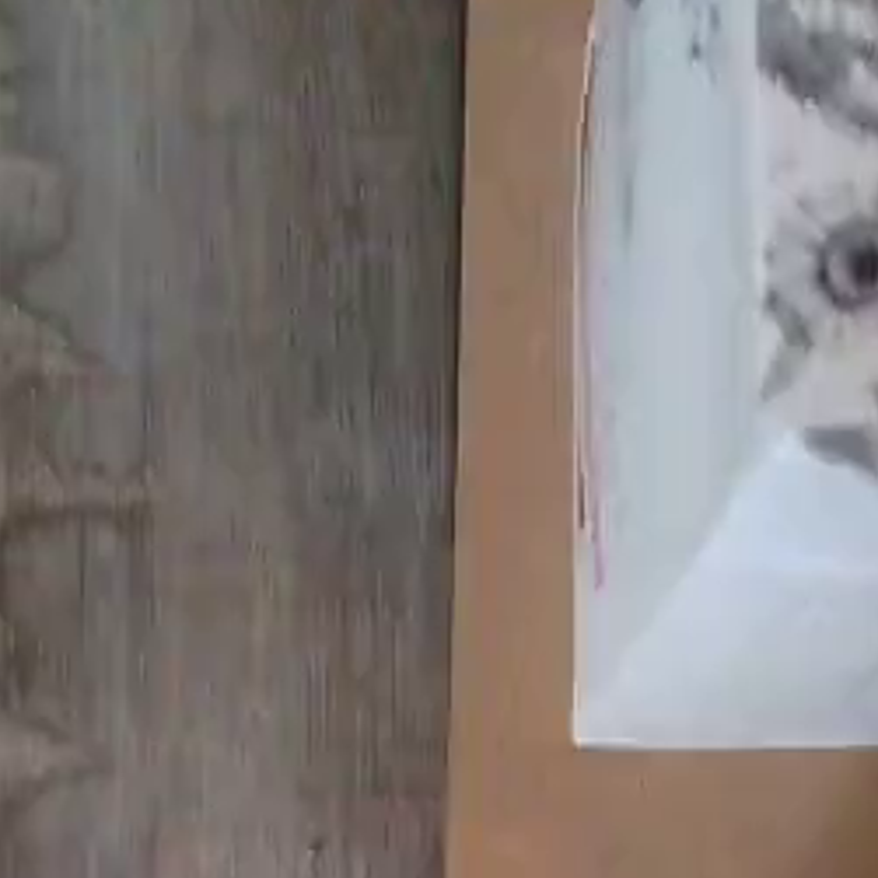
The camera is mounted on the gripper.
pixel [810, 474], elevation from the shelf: 18 cm
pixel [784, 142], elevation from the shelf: 18 cm
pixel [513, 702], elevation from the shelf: 0 cm
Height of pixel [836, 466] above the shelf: 18 cm
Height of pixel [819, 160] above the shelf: 18 cm
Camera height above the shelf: 33 cm
